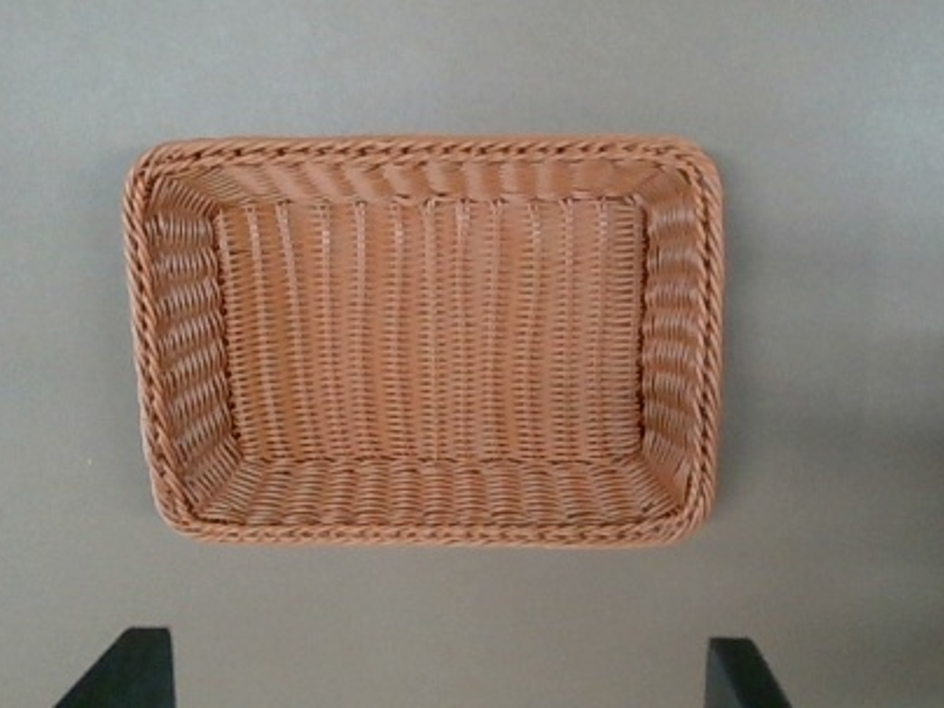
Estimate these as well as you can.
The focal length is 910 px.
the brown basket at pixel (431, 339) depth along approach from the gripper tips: 43.1 centimetres
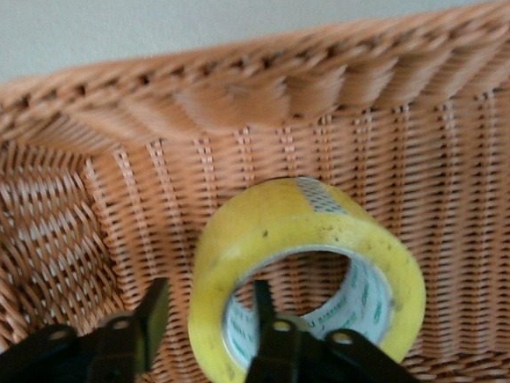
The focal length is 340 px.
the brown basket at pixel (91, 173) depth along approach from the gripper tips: 3.4 centimetres
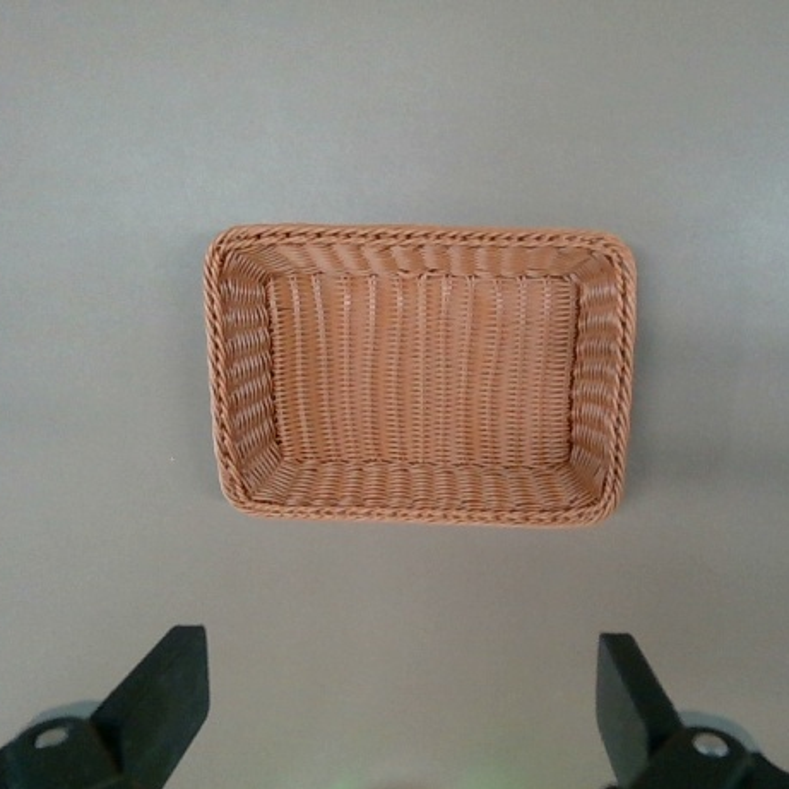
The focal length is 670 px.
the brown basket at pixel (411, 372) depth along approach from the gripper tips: 44.4 centimetres
